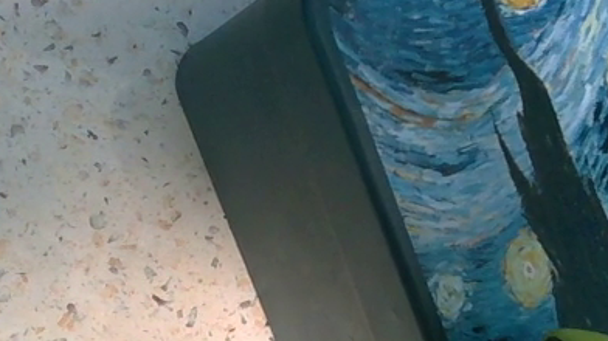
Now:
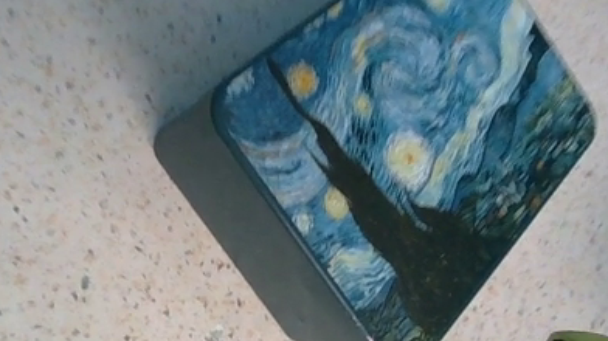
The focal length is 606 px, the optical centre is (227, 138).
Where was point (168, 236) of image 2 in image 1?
[211, 276]
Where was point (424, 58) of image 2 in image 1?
out of view
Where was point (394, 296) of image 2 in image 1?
out of view
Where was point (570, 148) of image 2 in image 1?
out of view
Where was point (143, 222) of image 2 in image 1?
[168, 252]
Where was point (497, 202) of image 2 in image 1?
out of view
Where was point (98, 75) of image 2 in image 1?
out of view
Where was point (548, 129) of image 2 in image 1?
out of view
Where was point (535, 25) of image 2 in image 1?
out of view
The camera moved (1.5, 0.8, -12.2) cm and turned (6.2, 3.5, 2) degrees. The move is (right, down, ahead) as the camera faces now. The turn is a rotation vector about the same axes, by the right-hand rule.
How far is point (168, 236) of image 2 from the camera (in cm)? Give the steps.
Same point in image 1: (211, 276)
Lens distortion: small
With the camera's turn undone = (211, 276) rotated by (-6.2, -3.5, -2) degrees = (179, 349)
Parallax in y = 349 − 236 = 113 px
Pixels from centre = 349 − 138 = 211 px
Depth = (focal length × move down − pixels from centre × move ahead) ÷ parallax = (606 × 0.8 − 211 × (-12.2)) ÷ 113 = (484.8 − (-2574.2)) ÷ 113 = 3059 ÷ 113 = 27.1 cm
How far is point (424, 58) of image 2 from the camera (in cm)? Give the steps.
Same point in image 1: out of view, so can't triangulate
Depth ≈ 25.2 cm
